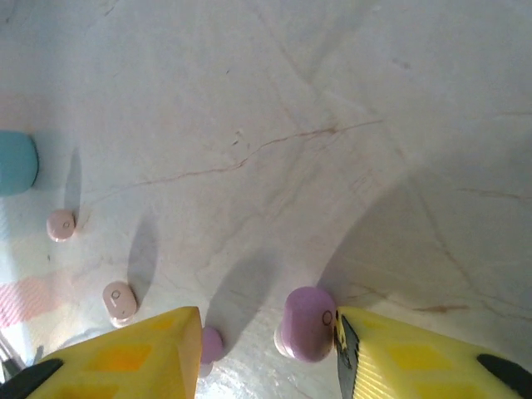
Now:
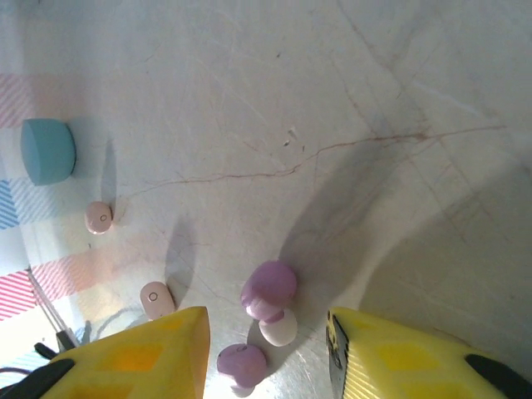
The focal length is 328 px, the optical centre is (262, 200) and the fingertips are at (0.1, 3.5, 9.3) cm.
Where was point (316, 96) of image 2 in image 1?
[257, 103]
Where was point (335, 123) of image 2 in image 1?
[271, 124]
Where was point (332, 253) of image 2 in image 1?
[272, 231]
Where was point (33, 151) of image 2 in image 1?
out of view
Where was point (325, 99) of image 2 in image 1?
[264, 105]
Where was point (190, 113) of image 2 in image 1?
[154, 121]
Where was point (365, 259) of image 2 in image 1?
[298, 234]
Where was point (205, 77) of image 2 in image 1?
[168, 90]
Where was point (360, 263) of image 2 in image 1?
[295, 238]
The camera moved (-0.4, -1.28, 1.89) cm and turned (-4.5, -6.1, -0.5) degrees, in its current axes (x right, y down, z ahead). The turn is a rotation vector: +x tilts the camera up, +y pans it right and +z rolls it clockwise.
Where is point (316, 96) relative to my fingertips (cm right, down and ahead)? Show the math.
Match in image 1: (257, 103)
Lens distortion: small
With the camera's turn undone = (257, 103) rotated by (4.5, 6.1, 0.5) degrees = (293, 74)
Shift in x = 293 - 316 = -23 px
Pixels from centre = 293 - 262 = 31 px
Depth = (focal length * move right - pixels from centre * move ahead) / shift = (328 * (-0.4) - 31 * 1.89) / (-23) = (-131.2 - 58.59) / (-23) = -189.79 / (-23) = 8.3 cm
Right of the camera = (x - centre x) * depth / focal length = (316 - 262) * 8.3 / 328 = 1.4 cm
Down from the camera = (y - centre y) * depth / focal length = (96 - 200) * 8.3 / 328 = -2.6 cm
From the fingertips = (right, down, depth) - fingertips = (1.4, -2.6, 8.3) - (0.1, 3.5, 9.3) = (1.3, -6.1, -1.0) cm
Between the fingers? no
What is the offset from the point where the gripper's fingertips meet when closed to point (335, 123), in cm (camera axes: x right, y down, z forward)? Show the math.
Match in image 1: (271, 124)
Lens distortion: small
With the camera's turn undone = (271, 124) rotated by (4.5, 6.1, 0.5) degrees = (308, 96)
Shift in x = 308 - 335 = -27 px
Pixels from centre = 308 - 262 = 46 px
Depth = (focal length * move right - pixels from centre * move ahead) / shift = (328 * (-0.4) - 46 * 1.89) / (-27) = (-131.2 - 86.94) / (-27) = -218.14 / (-27) = 8.1 cm
Right of the camera = (x - centre x) * depth / focal length = (335 - 262) * 8.1 / 328 = 1.8 cm
Down from the camera = (y - centre y) * depth / focal length = (123 - 200) * 8.1 / 328 = -1.9 cm
From the fingertips = (right, down, depth) - fingertips = (1.8, -1.9, 8.1) - (0.1, 3.5, 9.3) = (1.7, -5.4, -1.2) cm
Between the fingers? no
